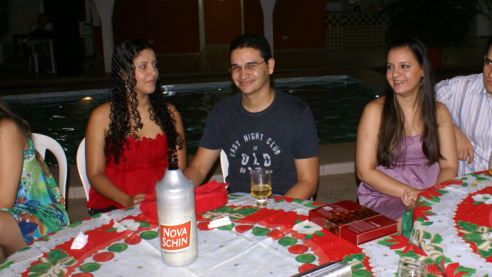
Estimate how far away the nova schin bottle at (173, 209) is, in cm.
136.9
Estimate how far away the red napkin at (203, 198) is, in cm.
179.6
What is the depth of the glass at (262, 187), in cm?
175.6
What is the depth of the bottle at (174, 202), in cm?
136.9
